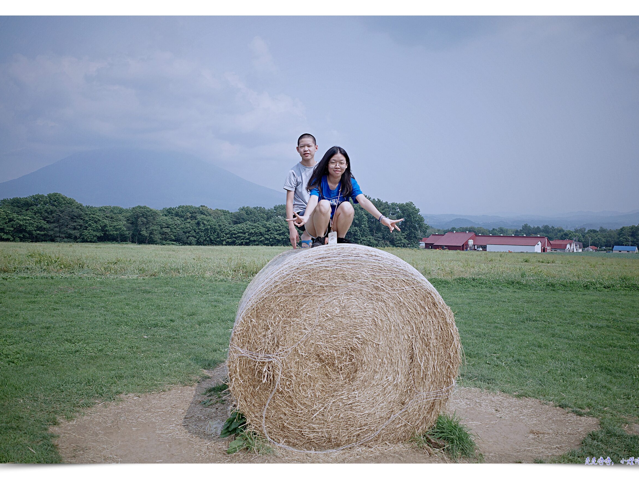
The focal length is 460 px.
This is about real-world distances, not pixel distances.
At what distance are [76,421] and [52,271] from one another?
9024 mm

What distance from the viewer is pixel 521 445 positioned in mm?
3769

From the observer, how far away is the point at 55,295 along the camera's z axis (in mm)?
9671

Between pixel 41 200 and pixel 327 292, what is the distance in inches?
367

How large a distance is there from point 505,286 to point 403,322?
9.24m

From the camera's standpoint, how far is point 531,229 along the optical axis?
13.6 m

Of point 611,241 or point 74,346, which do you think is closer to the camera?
point 74,346

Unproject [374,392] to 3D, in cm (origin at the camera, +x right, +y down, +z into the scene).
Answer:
(44, 124, 369)

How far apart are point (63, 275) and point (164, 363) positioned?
7434 millimetres

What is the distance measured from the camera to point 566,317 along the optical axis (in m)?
8.63

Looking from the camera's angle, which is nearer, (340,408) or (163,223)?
(340,408)

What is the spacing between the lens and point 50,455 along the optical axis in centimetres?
362

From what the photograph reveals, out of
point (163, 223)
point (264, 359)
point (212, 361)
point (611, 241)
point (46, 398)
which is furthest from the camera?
point (163, 223)

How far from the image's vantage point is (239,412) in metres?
3.77

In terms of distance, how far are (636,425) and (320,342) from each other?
10.1 ft

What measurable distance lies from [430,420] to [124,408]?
2932 millimetres

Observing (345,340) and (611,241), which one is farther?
(611,241)

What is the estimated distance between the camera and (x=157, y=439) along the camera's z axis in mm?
3869

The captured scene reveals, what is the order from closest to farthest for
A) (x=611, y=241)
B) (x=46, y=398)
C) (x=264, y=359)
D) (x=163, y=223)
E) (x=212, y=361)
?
(x=264, y=359) → (x=46, y=398) → (x=212, y=361) → (x=611, y=241) → (x=163, y=223)

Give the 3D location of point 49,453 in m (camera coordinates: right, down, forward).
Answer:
(-2.13, 1.69, 3.63)

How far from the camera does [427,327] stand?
3.74 meters

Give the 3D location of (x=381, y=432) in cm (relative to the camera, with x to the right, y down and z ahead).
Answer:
(51, 158, 374)

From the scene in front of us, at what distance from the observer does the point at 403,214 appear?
47.6 feet
